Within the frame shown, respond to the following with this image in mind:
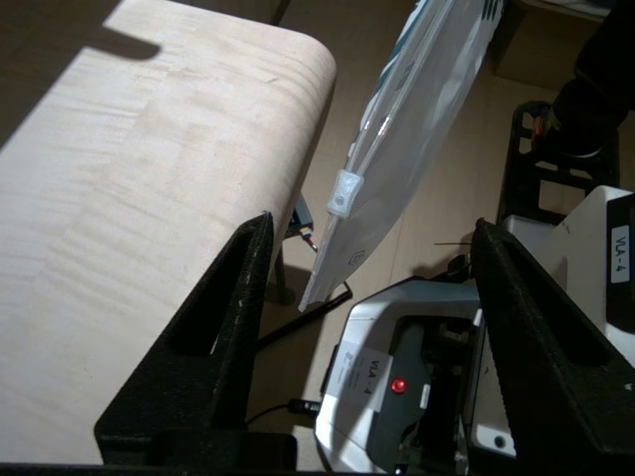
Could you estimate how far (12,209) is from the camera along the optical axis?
0.309m

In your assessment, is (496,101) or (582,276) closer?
(582,276)

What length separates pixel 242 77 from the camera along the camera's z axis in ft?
1.241

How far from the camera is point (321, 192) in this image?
1230 mm

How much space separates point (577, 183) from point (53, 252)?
2.004 feet

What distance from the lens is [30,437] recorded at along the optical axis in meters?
0.243

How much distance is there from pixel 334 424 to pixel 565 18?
1.281m

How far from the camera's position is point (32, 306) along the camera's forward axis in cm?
27.8

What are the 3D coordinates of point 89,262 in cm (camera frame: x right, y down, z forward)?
(-15.2, 1.6, 29.3)

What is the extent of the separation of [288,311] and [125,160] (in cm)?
75.9

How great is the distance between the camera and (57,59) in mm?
379

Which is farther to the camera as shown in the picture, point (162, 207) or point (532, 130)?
point (532, 130)

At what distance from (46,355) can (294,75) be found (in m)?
0.286

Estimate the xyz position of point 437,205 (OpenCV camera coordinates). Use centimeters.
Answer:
(35.2, -9.4, 124.2)

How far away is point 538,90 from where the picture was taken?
57.90 inches

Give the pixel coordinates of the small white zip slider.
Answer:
(345, 194)

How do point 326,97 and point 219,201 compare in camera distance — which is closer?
point 219,201

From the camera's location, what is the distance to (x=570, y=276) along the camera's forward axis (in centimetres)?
30.1
